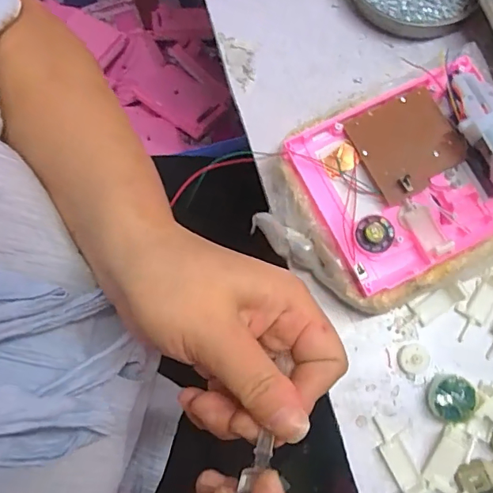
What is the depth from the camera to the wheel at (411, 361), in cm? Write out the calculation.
Edge pixels: (396, 359), (430, 359)
Physical size across the view ≈ 2.6 cm
Size in the image = 430 - 396 = 34 px
Focal length ≈ 460 px
Distance from the camera = focal length * physical size / size in the image = 460 * 2.6 / 34 = 35.2 cm
